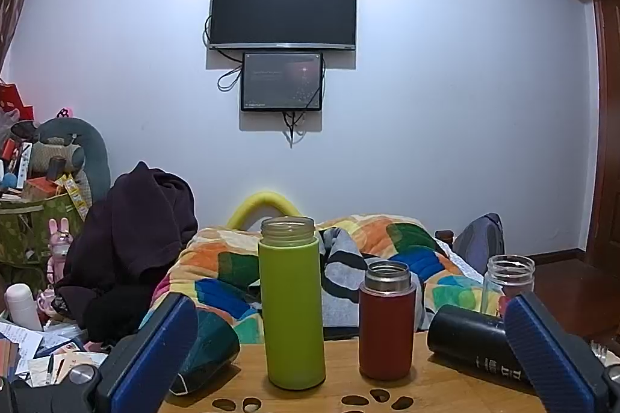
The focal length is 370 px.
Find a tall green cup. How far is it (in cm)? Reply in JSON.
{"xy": [290, 280], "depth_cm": 34.5}
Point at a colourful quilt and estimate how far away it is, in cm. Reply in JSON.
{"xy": [217, 270], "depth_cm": 87.2}
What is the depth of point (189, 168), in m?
1.797
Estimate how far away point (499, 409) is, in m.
0.305
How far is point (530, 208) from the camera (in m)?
2.233
